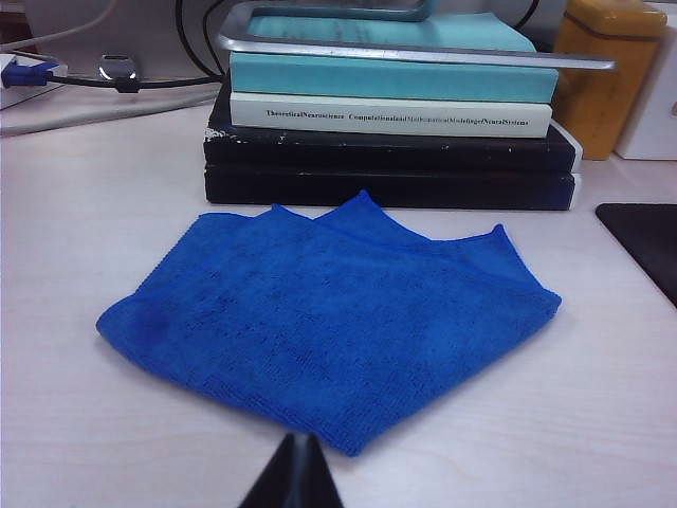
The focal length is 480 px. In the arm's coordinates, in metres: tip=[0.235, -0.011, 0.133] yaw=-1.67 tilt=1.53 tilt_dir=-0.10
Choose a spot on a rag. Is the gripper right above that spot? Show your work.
Rag: pixel (333, 329)
Going straight down, the gripper lands: below the image
Gap right in the image ≈ 0.004 m
Gap up in the image ≈ 0.141 m
Image right, in the arm's axes = (cos(yaw), sin(yaw)) = (cos(-1.67), sin(-1.67)) = (-0.099, -0.995)
Image up, in the arm's axes = (-sin(yaw), cos(yaw)) = (0.995, -0.099)
Move = gap right * image right + gap up * image up = 0.004 * (-0.099, -0.995) + 0.141 * (0.995, -0.099) = (0.140, -0.018) m
Target = tip + move = (0.235, -0.011) + (0.140, -0.018) = (0.375, -0.029) m
Distance to move = sqrt(0.140^2 + (-0.018)^2) = 0.141 m
Lined up (within 0.02 m)? 0.141 >= 0.02, so no
